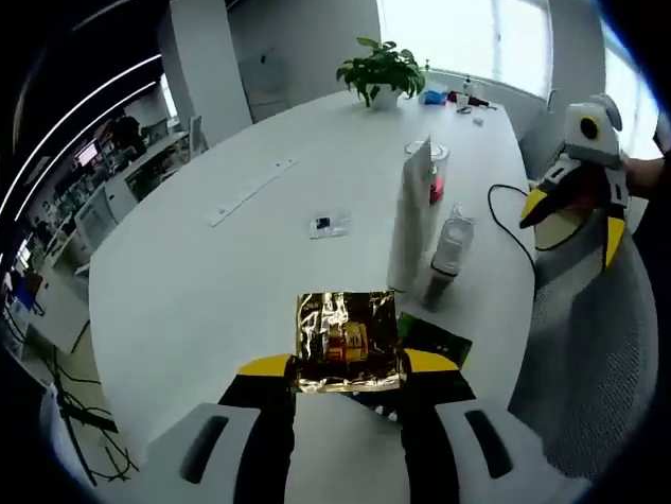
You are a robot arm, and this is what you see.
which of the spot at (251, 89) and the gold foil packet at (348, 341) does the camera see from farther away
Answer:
spot at (251, 89)
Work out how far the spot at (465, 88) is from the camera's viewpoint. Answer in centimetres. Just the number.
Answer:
97.5
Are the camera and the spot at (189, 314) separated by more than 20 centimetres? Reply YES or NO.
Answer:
YES
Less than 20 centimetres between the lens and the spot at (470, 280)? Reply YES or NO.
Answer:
NO
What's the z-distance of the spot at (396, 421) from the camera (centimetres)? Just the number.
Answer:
17.2
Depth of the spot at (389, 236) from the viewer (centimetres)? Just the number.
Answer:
33.7
